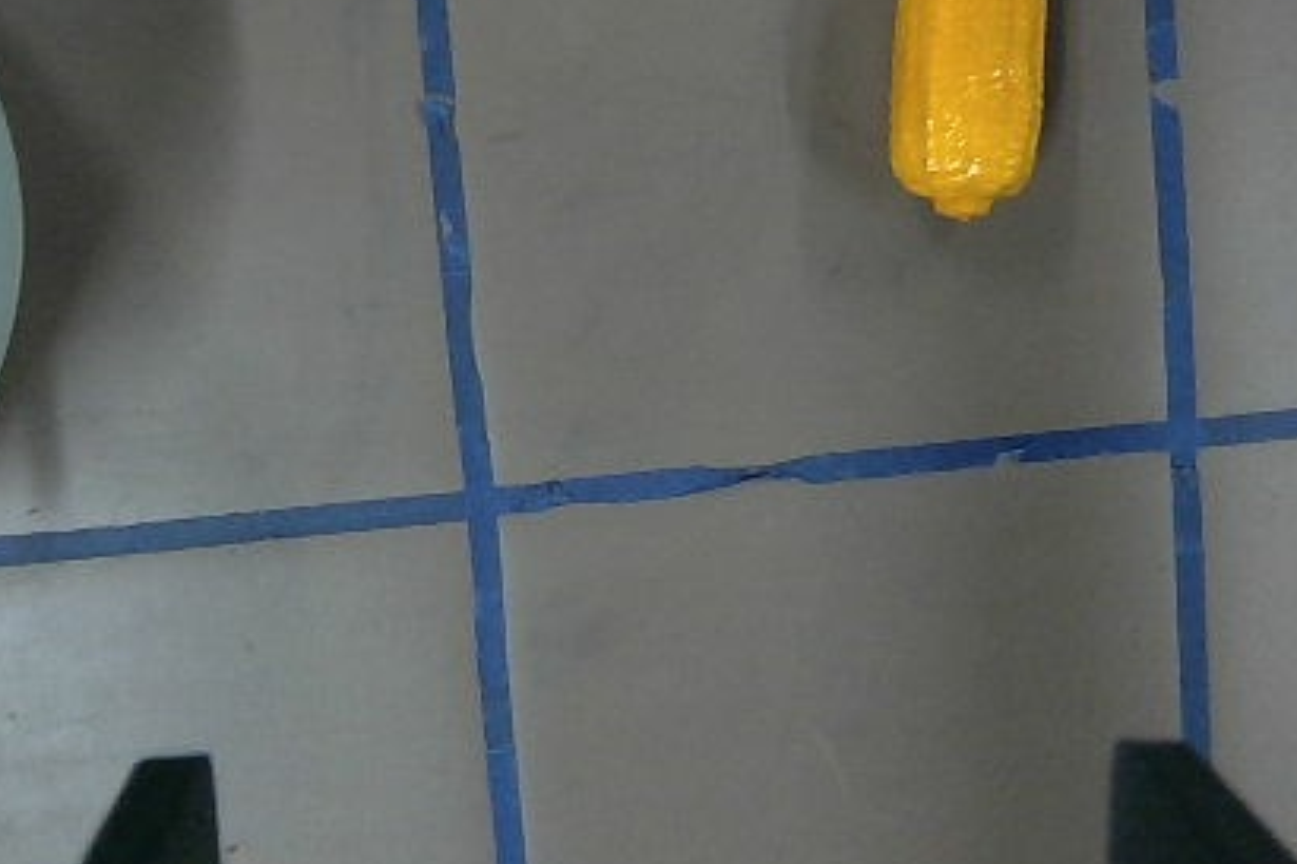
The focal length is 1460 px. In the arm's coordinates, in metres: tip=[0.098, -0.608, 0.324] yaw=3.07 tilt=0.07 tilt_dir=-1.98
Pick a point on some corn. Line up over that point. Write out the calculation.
Corn: at (969, 7)
Where the gripper would land: (562, 406)
Offset right in the image ≈ 0.123 m
Offset up in the image ≈ 0.123 m
Image right, in the arm's axes = (cos(yaw), sin(yaw)) = (cos(3.07), sin(3.07)) = (-0.997, 0.072)
Image up, in the arm's axes = (-sin(yaw), cos(yaw)) = (-0.072, -0.997)
Move = offset right * image right + offset up * image up = 0.123 * (-0.997, 0.072) + 0.123 * (-0.072, -0.997) = (-0.131, -0.114) m
Target = tip + move = (0.098, -0.608) + (-0.131, -0.114) = (-0.033, -0.722) m
Distance to move = sqrt((-0.131)^2 + (-0.114)^2) = 0.174 m
Already lined up (within 0.02 m)? 0.174 >= 0.02, so no
